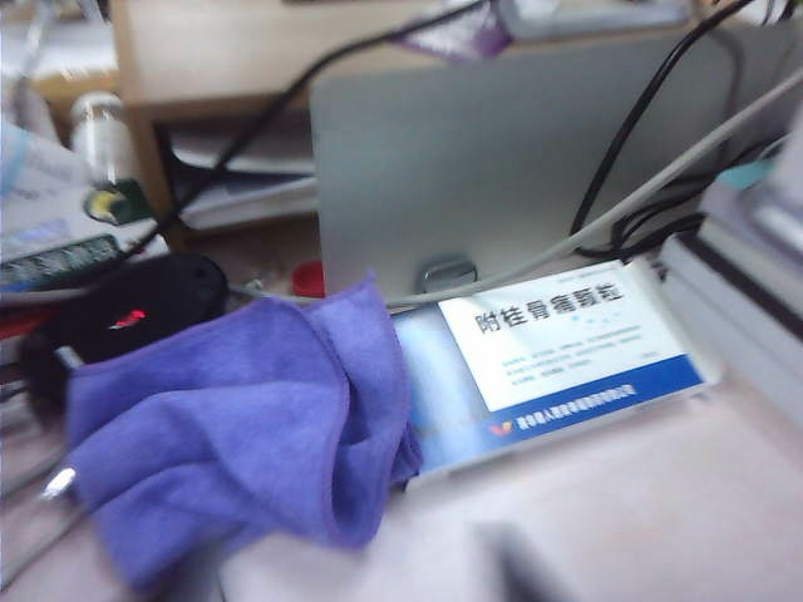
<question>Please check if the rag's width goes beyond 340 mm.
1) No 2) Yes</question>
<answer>1</answer>
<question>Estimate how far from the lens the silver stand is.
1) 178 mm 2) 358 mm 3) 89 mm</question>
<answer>2</answer>
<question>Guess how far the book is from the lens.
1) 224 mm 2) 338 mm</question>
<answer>2</answer>
